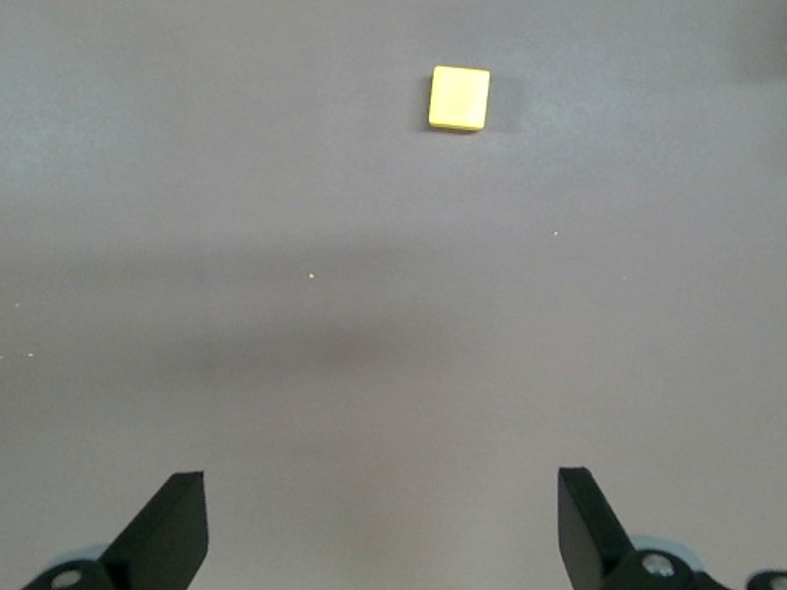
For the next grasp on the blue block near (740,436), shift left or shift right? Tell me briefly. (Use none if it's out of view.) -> none
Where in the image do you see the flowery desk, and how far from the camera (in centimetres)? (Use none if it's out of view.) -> none
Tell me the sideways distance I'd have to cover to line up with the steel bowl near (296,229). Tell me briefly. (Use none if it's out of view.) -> none
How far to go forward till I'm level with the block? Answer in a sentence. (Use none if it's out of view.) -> In the gripper's forward direction, the gap from the tips to the block measures 38.6 cm.
